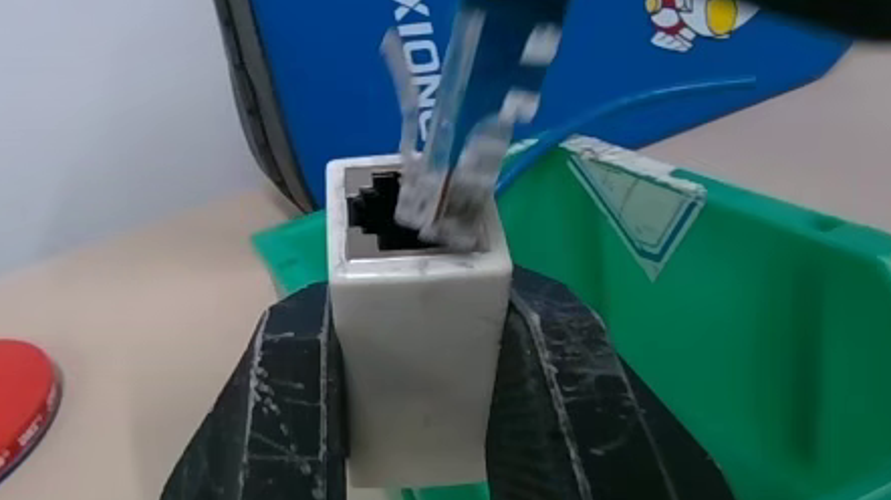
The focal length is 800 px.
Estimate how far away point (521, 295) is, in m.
0.08
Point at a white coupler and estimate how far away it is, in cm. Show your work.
Pixel: (416, 325)
Opposite edges: (336, 324), (503, 317)
Size in pixels = √((503 − 336)² + (324 − 317)²) = 167 px
Actual size ≈ 1.6 cm
Depth = focal length × actual size ÷ size in pixels = 800 × 1.6 ÷ 167 = 7.7 cm
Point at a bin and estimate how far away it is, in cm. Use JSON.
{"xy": [819, 371], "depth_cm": 19.1}
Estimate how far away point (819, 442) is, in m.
0.20
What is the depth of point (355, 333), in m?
0.08
